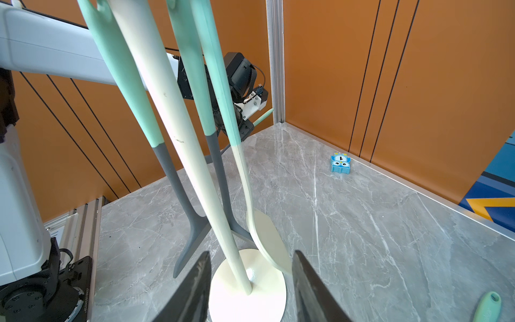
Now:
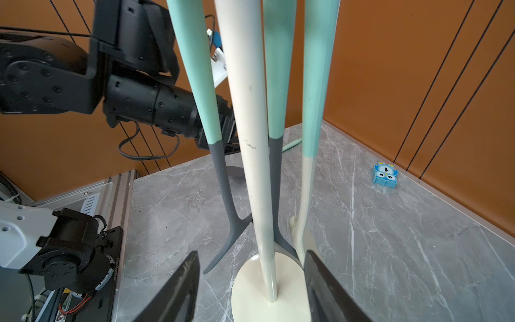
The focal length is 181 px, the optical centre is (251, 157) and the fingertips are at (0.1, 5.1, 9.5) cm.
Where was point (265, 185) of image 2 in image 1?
[203, 173]
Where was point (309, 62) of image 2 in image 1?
[210, 72]
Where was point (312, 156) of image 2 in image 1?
[238, 144]
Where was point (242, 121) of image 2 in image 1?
[166, 121]
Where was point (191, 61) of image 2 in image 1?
[121, 79]
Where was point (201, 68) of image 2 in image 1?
[132, 84]
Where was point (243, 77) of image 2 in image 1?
[156, 86]
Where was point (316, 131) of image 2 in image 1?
[232, 123]
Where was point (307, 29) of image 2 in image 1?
[203, 47]
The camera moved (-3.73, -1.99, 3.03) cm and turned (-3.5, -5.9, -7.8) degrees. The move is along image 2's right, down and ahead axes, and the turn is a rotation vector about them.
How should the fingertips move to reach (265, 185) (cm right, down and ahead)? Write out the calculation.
Same point in image 1: (203, 173)
Lens distortion: small
With the camera's turn undone = (203, 173) rotated by (3.5, 5.9, 7.8) degrees = (222, 156)
Shift in x = 222 − 265 = -43 px
Pixels from centre = 222 − 251 = -29 px
Depth = (focal length × move right − pixels from centre × move ahead) ÷ shift = (181 × (-3.73) − (-29) × 3.03) ÷ (-43) = (-675.13 − (-87.87)) ÷ (-43) = -587.26 ÷ (-43) = 13.7 cm
Right of the camera = (x − centre x) × depth ÷ focal length = (265 − 251) × 13.7 ÷ 181 = 1.1 cm
Down from the camera = (y − centre y) × depth ÷ focal length = (185 − 157) × 13.7 ÷ 181 = 2.1 cm
From the fingertips = (right, down, depth) − fingertips = (1.1, 2.1, 13.7) − (0.1, 5.1, 9.5) = (1.0, -3.0, 4.2) cm
Between the fingers? no
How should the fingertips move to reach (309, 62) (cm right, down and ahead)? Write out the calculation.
Same point in image 1: (210, 72)
Lens distortion: small
With the camera's turn undone = (210, 72) rotated by (3.5, 5.9, 7.8) degrees = (241, 56)
Shift in x = 241 − 309 = -68 px
Pixels from centre = 241 − 251 = -10 px
Depth = (focal length × move right − pixels from centre × move ahead) ÷ shift = (181 × (-3.73) − (-10) × 3.03) ÷ (-68) = (-675.13 − (-30.3)) ÷ (-68) = -644.83 ÷ (-68) = 9.5 cm
Right of the camera ≈ 3.1 cm
Down from the camera ≈ -4.6 cm
From the fingertips = (right, down, depth) − fingertips = (3.1, -4.6, 9.5) − (0.1, 5.1, 9.5) = (3.0, -9.7, 0.0) cm
Between the fingers? no
